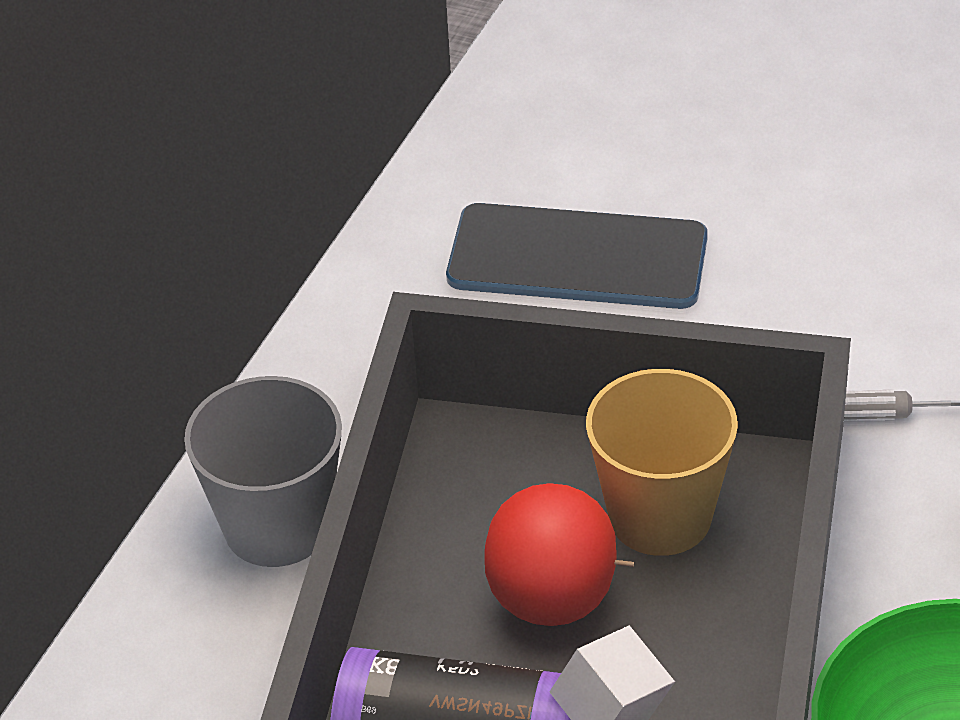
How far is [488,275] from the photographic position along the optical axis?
153.9 cm

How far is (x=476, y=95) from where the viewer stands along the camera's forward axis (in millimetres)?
1675

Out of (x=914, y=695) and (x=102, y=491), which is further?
(x=102, y=491)

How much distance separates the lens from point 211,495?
1.353 meters

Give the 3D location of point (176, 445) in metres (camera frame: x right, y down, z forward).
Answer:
(-0.250, 0.071, 2.074)

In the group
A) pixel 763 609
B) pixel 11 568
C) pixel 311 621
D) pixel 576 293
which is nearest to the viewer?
pixel 311 621

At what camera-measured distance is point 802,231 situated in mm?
1567

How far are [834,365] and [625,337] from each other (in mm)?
118

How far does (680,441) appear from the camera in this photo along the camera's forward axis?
1.398m

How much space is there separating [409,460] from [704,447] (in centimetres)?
17.3

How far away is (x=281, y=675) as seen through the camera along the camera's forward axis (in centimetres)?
124.3

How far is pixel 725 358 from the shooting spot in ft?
4.605

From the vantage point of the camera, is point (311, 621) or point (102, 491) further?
point (102, 491)

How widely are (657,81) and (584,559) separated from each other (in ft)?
1.567

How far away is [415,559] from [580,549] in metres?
0.122

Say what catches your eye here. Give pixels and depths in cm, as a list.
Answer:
- cup (661,441): 140.1 cm
- screwdriver (884,405): 143.9 cm

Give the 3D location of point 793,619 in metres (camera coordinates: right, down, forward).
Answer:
(0.156, 0.129, 1.254)

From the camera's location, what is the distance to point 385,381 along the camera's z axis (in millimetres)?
1384
